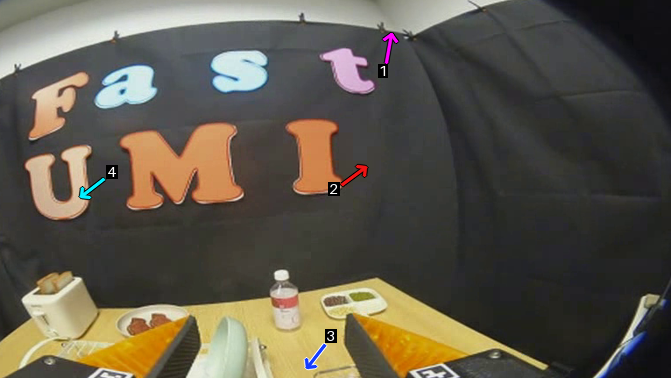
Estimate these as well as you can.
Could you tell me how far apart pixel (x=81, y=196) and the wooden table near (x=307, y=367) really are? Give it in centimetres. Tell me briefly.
The distance from pixel (x=81, y=196) to the wooden table near (x=307, y=367) is 78 centimetres.
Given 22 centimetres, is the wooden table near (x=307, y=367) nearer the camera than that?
no
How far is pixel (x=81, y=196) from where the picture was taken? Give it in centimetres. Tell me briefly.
Relative to the camera, pixel (x=81, y=196) sits at a depth of 58 centimetres.
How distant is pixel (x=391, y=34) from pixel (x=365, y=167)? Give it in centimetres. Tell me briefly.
Going straight from pixel (x=365, y=167) to pixel (x=391, y=34) covers 63 centimetres.
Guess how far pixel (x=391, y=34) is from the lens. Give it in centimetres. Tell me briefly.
Measured from the camera, pixel (x=391, y=34) is 95 centimetres away.
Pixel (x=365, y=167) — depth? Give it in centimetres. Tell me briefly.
From the lens, pixel (x=365, y=167) is about 87 centimetres away.
